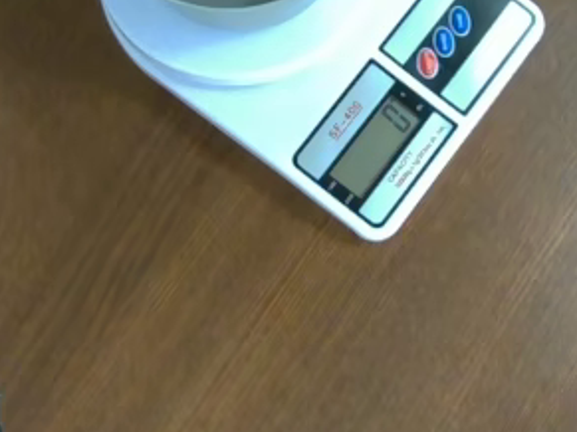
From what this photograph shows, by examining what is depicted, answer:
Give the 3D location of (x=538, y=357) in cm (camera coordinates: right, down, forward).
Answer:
(12.4, 7.0, 31.6)

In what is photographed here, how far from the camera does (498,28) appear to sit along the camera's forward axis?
32.7cm

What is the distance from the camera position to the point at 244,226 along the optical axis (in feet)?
1.099

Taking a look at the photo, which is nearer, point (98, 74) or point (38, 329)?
point (38, 329)

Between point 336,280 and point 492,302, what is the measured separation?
0.260ft

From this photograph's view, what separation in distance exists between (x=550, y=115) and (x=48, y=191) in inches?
10.60

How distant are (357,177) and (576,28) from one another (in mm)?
151

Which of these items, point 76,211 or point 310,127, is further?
point 76,211

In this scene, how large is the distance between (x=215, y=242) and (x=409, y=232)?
3.94 inches

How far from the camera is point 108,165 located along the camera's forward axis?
13.59 inches

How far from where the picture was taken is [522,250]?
0.325 meters

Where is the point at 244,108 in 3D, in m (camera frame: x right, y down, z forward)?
(-0.021, -0.054, 0.320)

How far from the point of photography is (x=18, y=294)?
13.24 inches

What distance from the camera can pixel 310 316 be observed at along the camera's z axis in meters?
0.326

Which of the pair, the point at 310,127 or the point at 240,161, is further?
the point at 240,161

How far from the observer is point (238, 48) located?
309mm

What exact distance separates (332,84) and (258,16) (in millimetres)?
59

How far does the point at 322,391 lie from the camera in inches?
12.57

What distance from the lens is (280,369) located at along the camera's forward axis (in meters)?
0.322

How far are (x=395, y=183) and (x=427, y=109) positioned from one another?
0.041m

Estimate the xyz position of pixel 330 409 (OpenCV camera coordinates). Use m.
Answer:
(0.021, 0.094, 0.318)
